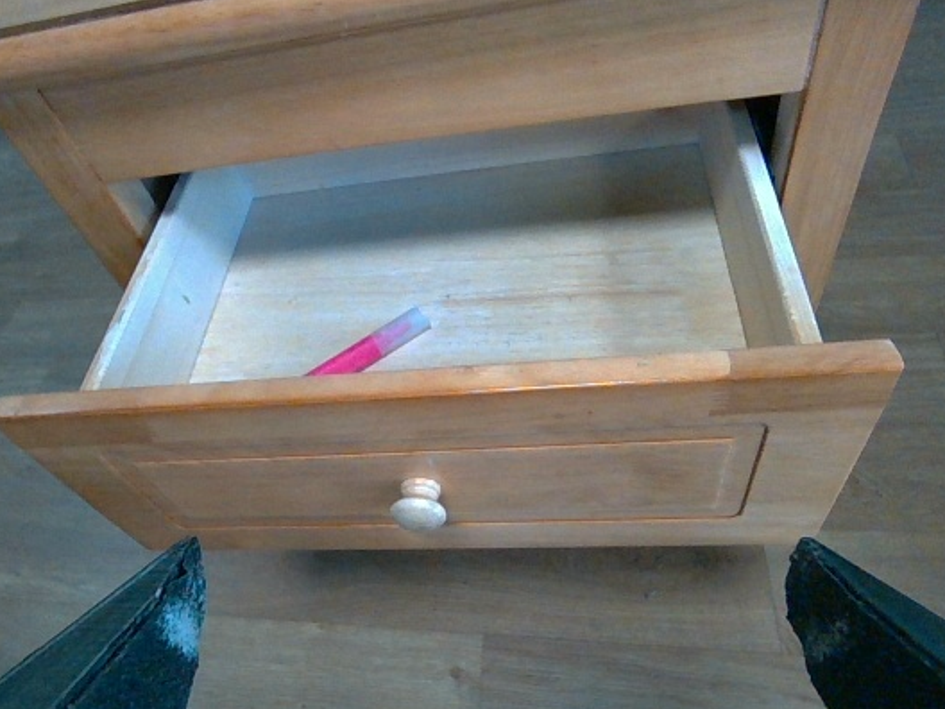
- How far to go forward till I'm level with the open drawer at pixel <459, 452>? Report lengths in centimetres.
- Still 17.5 centimetres.
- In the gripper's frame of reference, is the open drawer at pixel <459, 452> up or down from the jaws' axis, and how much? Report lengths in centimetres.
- Move 10.3 centimetres down.
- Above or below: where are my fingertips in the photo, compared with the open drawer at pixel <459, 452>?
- In the photo, the fingertips are below the open drawer at pixel <459, 452>.
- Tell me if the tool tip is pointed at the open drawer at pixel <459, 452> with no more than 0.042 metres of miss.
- No.
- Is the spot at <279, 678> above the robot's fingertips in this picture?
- No.
